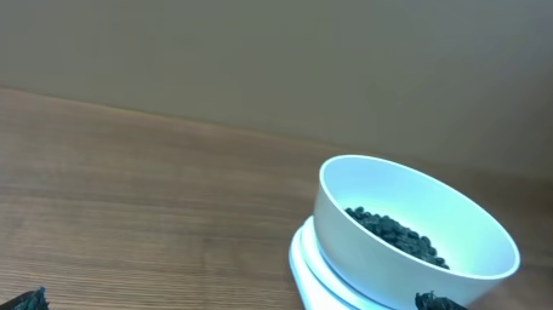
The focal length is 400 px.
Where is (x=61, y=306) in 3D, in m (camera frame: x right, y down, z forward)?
(-0.152, 0.107, 0.259)

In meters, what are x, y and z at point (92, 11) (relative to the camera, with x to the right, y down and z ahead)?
(-0.241, -0.188, 0.505)

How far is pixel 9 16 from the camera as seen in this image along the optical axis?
1.584ft

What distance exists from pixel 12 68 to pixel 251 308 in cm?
46.2

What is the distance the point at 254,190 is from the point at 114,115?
0.769 feet

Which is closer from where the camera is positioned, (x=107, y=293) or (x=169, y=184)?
(x=107, y=293)

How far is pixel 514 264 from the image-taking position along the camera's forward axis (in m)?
0.30

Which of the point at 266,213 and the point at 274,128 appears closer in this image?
the point at 266,213

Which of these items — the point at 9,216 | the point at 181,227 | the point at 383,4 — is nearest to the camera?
the point at 9,216

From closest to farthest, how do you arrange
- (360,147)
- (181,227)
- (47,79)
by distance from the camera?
(181,227) < (47,79) < (360,147)

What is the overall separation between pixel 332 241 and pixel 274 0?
37.4cm

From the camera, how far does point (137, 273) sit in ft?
1.01

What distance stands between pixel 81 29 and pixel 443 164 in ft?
2.13

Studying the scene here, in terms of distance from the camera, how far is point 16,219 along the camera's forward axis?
318 millimetres

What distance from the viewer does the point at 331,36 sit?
0.59 metres

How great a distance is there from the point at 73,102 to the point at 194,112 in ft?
0.57

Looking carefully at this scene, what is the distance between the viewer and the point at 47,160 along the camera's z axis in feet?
1.33

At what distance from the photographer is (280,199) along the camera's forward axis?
483 millimetres

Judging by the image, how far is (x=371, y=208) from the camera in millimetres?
411

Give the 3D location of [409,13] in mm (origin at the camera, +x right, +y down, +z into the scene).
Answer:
(193, -206, 604)

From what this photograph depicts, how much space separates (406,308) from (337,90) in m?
0.41

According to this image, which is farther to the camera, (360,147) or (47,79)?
(360,147)

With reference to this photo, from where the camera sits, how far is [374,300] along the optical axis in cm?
30.2
